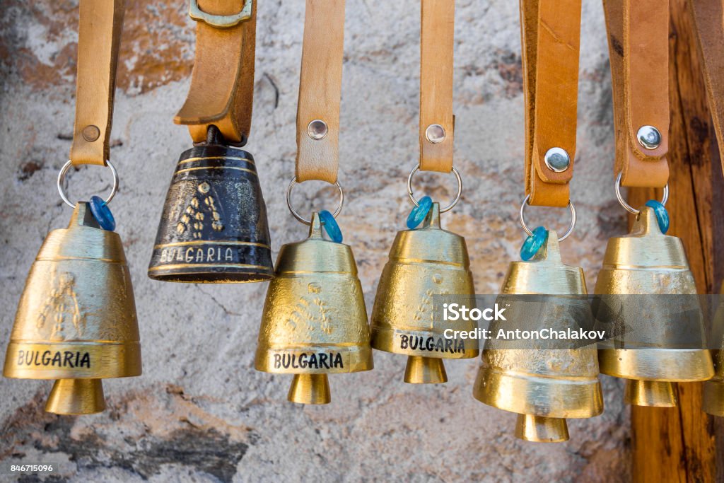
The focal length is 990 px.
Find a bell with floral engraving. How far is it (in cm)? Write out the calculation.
Position in the image: (314, 317)
Opposite edges: (308, 402), (319, 216)
Size in pixels = √((319 - 308)² + (402 - 216)²) = 186 px
True size ≈ 7.9 cm
Depth = focal length · true size / size in pixels = 990 · 7.9 / 186 = 42.0 cm
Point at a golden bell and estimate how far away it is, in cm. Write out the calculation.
Position in the image: (545, 365)
Opposite edges: (539, 441), (551, 231)
Size in pixels = √((551 - 539)² + (441 - 231)²) = 210 px
True size ≈ 8.8 cm
Depth = focal length · true size / size in pixels = 990 · 8.8 / 210 = 41.5 cm
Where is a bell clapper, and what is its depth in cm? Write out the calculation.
Position in the image: (76, 397)
Opposite edges: (48, 399), (102, 394)
Size in pixels = √((102 - 48)² + (399 - 394)²) = 54 px
True size ≈ 2.3 cm
Depth = focal length · true size / size in pixels = 990 · 2.3 / 54 = 42.2 cm
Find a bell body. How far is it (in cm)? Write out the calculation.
Position in the image: (77, 312)
Opposite edges: (62, 411), (87, 206)
Size in pixels = √((87 - 62)² + (411 - 206)²) = 207 px
True size ≈ 8.5 cm
Depth = focal length · true size / size in pixels = 990 · 8.5 / 207 = 40.7 cm
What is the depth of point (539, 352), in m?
0.409
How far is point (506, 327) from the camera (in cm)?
42.0
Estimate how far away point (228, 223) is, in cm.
39.5
